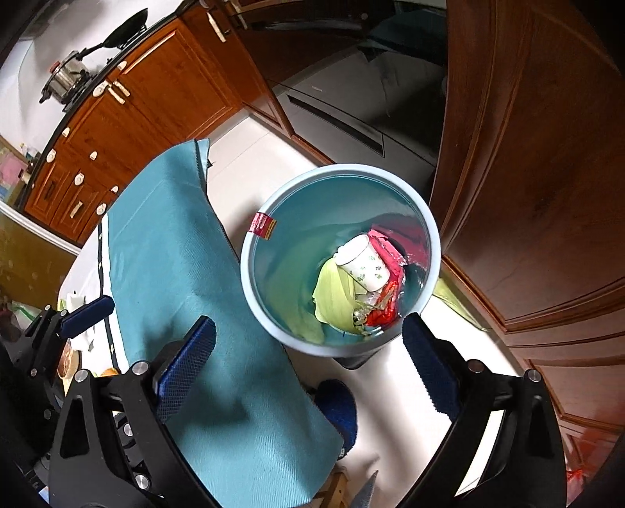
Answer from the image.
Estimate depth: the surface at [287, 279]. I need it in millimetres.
Approximately 405 millimetres.
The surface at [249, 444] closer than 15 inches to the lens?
Yes.
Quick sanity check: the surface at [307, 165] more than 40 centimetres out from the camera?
Yes.
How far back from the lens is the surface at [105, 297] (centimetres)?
Approximately 13.9 centimetres.
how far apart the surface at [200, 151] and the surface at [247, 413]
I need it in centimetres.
Approximately 48.7 centimetres.
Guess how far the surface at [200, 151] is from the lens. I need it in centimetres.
Approximately 44.7 centimetres.
